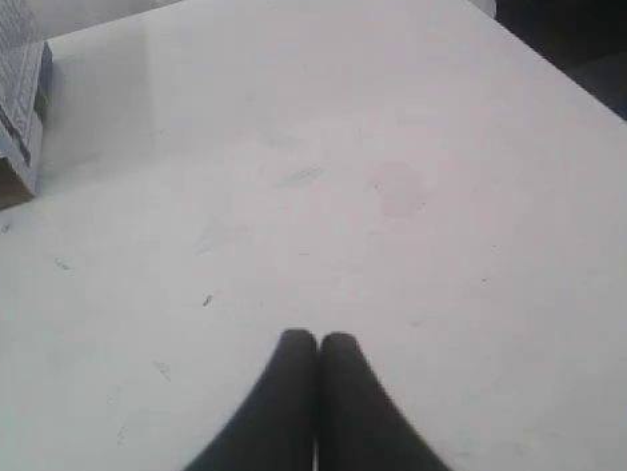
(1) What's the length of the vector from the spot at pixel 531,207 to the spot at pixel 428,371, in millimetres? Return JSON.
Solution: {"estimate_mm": 112}
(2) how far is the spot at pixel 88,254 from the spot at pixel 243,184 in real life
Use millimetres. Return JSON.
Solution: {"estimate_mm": 100}
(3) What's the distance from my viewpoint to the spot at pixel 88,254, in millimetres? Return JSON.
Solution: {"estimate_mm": 392}
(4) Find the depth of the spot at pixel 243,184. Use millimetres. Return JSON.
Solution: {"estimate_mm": 410}
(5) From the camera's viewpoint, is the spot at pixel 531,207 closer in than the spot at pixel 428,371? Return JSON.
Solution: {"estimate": false}
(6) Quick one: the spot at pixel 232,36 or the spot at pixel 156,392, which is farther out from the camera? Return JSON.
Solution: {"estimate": "spot at pixel 232,36"}
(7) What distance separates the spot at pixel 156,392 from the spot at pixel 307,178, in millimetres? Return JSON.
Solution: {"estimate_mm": 158}
